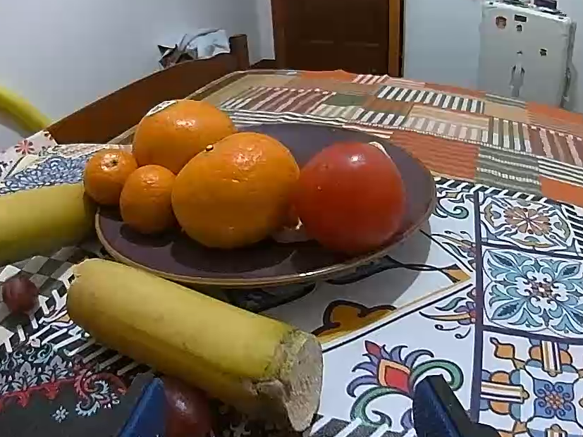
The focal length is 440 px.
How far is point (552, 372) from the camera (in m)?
0.156
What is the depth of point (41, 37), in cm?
119.1
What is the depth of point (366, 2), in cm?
224.3
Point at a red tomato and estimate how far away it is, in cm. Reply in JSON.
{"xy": [348, 197], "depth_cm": 17.2}
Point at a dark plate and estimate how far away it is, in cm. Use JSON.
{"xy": [168, 255], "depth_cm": 21.3}
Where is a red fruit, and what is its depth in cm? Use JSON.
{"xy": [187, 407], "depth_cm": 13.8}
